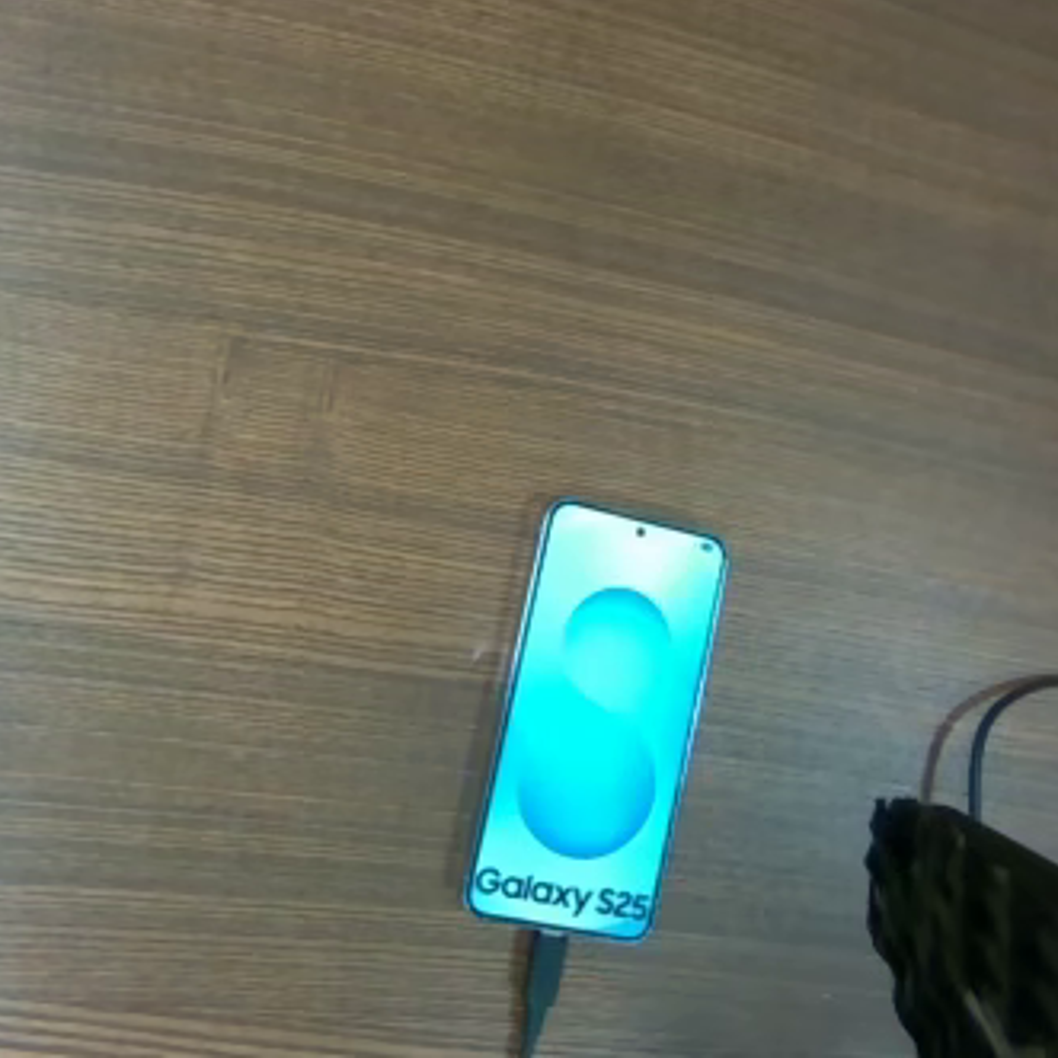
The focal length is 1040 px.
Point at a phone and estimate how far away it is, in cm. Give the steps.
Location: (631, 573)
Opposite edges: (556, 928), (639, 518)
Size in the image = √((639 − 556)² + (928 − 518)²) = 418 px
True size ≈ 14.5 cm
Depth = focal length × true size ÷ size in the image = 1040 × 14.5 ÷ 418 = 36.1 cm
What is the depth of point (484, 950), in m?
0.359
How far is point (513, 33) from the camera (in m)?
0.379
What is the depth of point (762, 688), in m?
0.387
